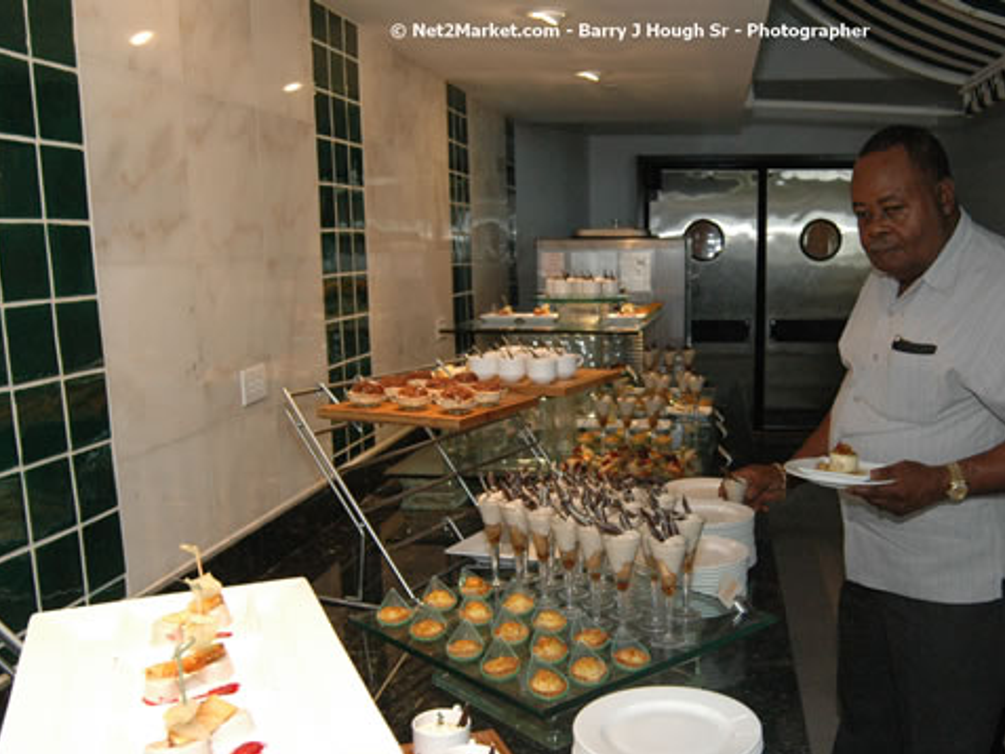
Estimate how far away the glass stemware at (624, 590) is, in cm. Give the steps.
Opposite edges: (615, 533), (627, 634)
True size: about 21.2 cm
Size in pixels = sqrt((627 - 615)^2 + (634 - 533)^2) = 102 px
Focal length: about 1010 px
Depth = focal length * true size / size in pixels = 1010 * 21.2 / 102 = 209.9 cm
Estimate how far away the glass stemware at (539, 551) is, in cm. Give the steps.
Opposite edges: (540, 506), (542, 596)
True size: about 20.2 cm
Size in pixels = sqrt((542 - 540)^2 + (596 - 506)^2) = 90 px
Depth = focal length * true size / size in pixels = 1010 * 20.2 / 90 = 226.7 cm
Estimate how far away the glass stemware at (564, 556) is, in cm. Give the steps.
Opposite edges: (563, 514), (572, 610)
True size: about 21.0 cm
Size in pixels = sqrt((572 - 563)^2 + (610 - 514)^2) = 96 px
Depth = focal length * true size / size in pixels = 1010 * 21.0 / 96 = 220.9 cm
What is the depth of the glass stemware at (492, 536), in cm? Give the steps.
Opposite edges: (482, 493), (499, 584)
True size: about 21.9 cm
Size in pixels = sqrt((499 - 482)^2 + (584 - 493)^2) = 93 px
Depth = focal length * true size / size in pixels = 1010 * 21.9 / 93 = 237.8 cm
